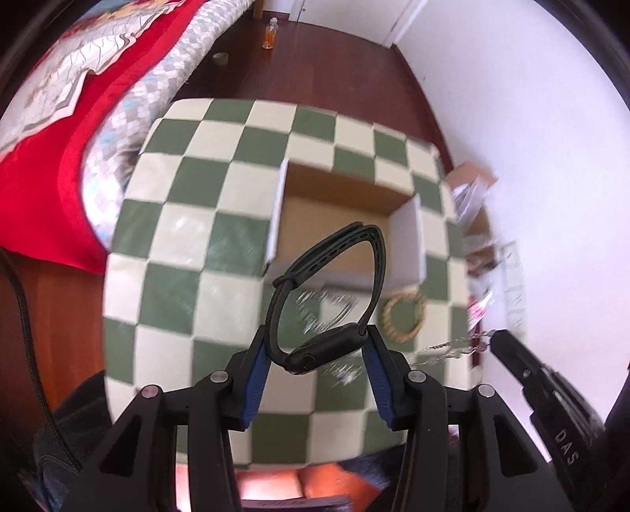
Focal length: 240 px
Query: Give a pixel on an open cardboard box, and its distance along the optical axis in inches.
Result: (338,220), 12.6 inches
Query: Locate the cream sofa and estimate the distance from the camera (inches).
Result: I don't see a cream sofa.
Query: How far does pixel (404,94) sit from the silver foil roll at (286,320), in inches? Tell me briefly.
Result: I can't find the silver foil roll in this picture.
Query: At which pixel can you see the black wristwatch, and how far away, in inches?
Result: (326,299), 11.5 inches
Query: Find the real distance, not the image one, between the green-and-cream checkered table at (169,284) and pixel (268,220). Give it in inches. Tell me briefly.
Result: The green-and-cream checkered table at (169,284) and pixel (268,220) are 5.7 inches apart.
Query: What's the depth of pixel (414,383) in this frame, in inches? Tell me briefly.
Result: Looking through the camera, pixel (414,383) is about 2.7 inches away.
